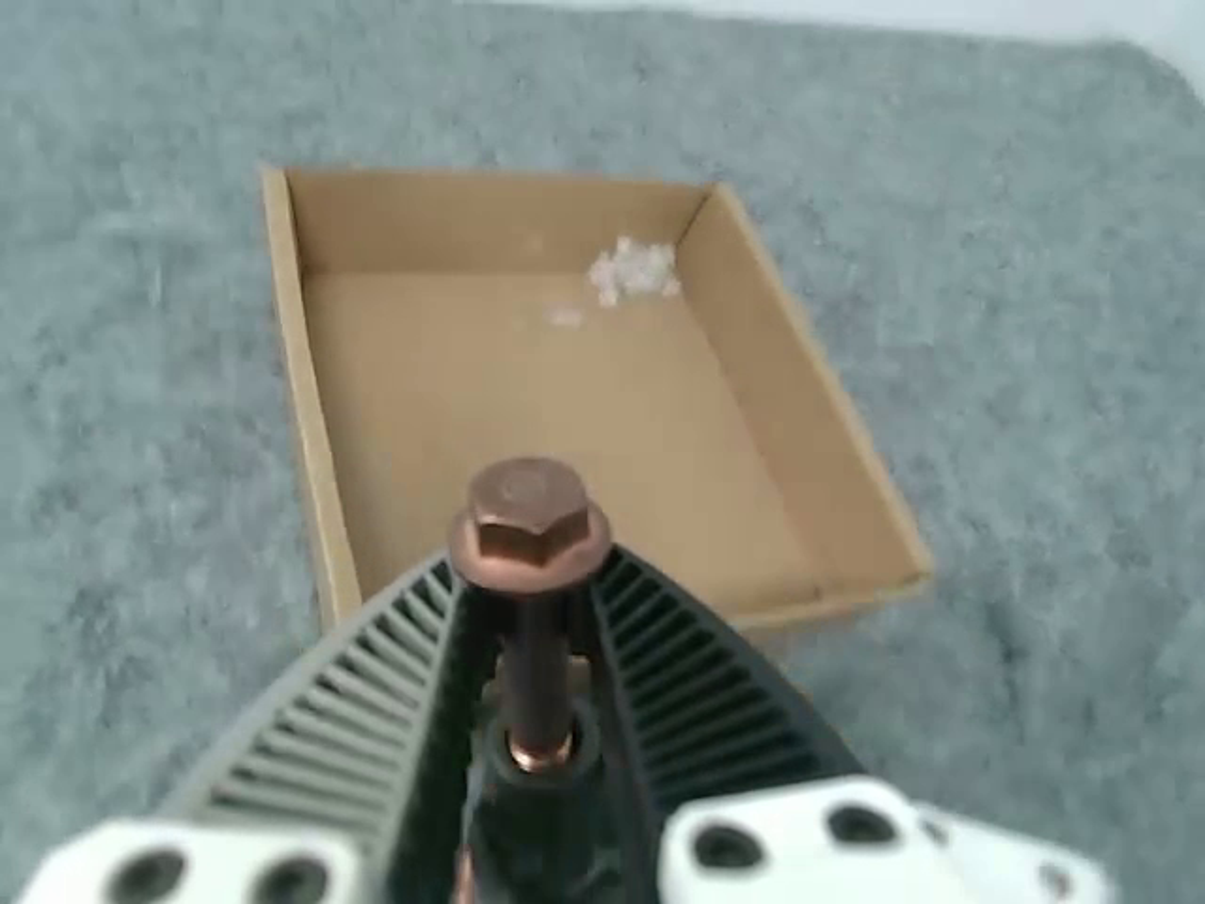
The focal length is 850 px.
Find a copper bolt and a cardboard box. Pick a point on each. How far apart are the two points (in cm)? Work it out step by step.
Copper bolt: at (530, 541), depth ≈ 10.8 cm
Cardboard box: at (701, 413), depth ≈ 28.6 cm
Offset in the image plane ≈ 5.0 cm
Depth offset = 28.6 − 10.8 = 17.8 cm
Distance = √(offset in the image plane² + depth offset²) = √(5.0² + 17.8²) = 18.5 cm
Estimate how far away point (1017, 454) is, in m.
0.322
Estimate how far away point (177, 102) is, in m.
0.305
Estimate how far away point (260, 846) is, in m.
0.071
